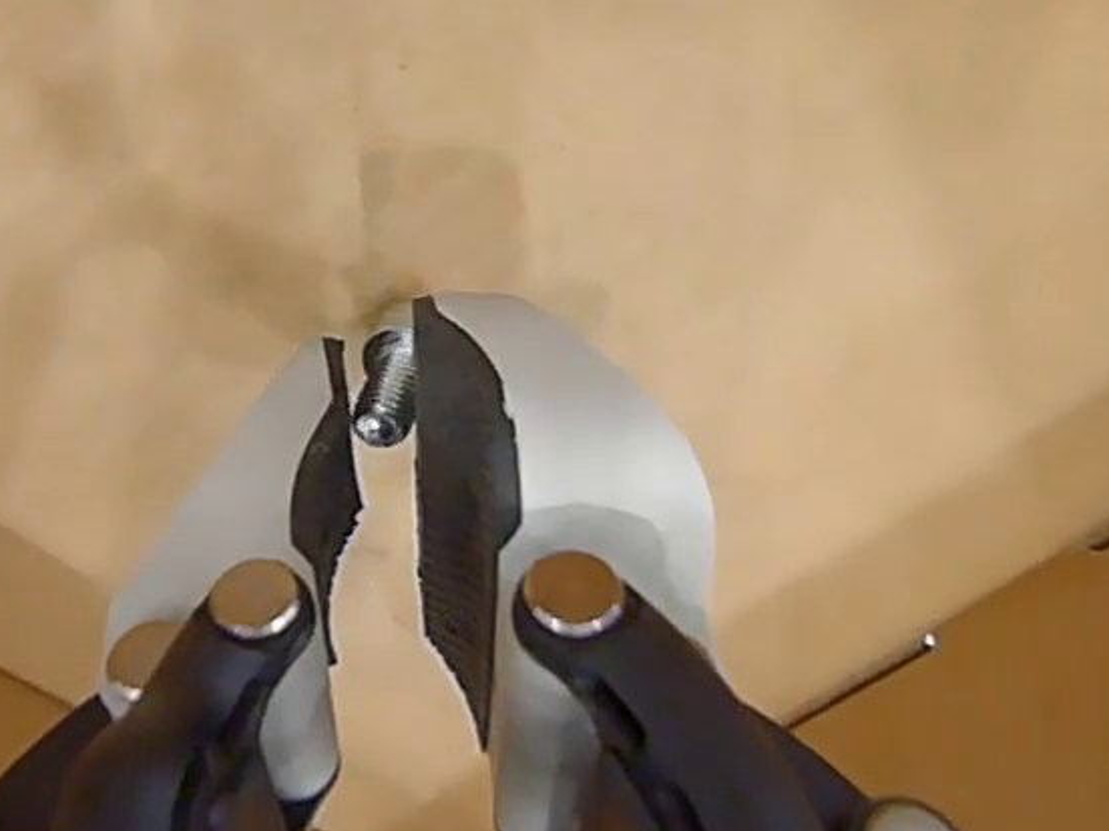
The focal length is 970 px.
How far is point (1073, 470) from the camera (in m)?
0.189
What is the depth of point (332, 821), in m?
0.204
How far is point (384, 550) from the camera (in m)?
0.162
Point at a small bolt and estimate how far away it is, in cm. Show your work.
Location: (384, 386)
Endpoints: (381, 448), (386, 328)
Apparent span = sqrt((386 - 381)**2 + (448 - 328)**2) = 120 px
Physical span ~ 1.7 cm
Depth = focal length * physical span / apparent span = 970 * 1.7 / 120 = 13.7 cm
